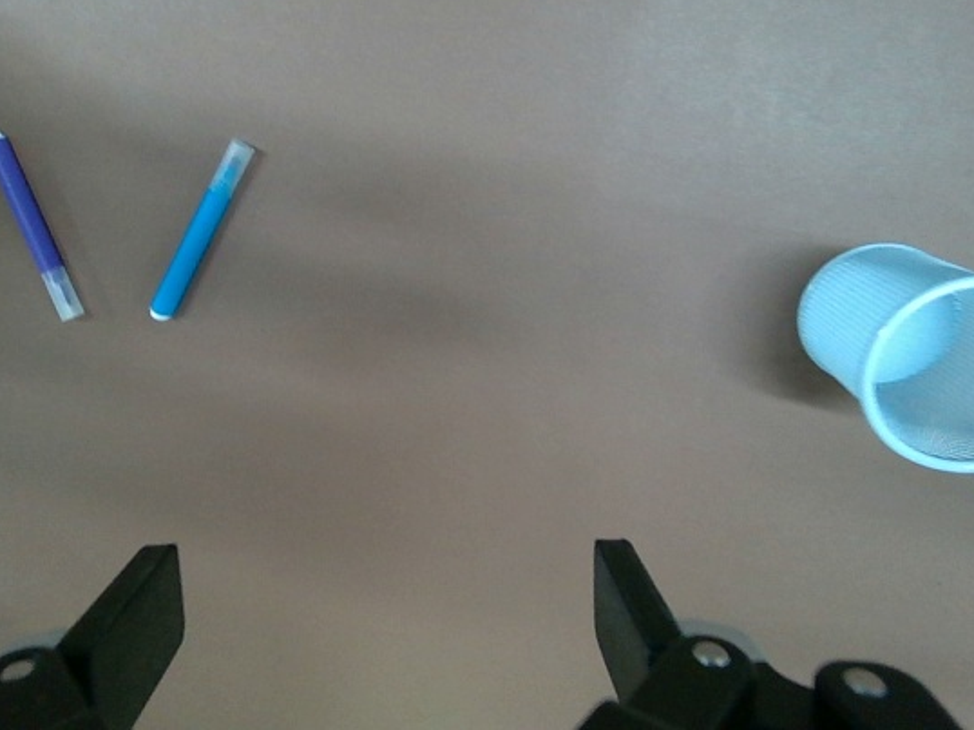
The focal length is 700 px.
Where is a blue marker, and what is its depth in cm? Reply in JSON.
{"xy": [207, 218], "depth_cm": 44.2}
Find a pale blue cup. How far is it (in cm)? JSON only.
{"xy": [940, 412], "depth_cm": 34.9}
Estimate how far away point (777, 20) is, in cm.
36.4
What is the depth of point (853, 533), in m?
0.420
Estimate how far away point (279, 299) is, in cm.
45.5
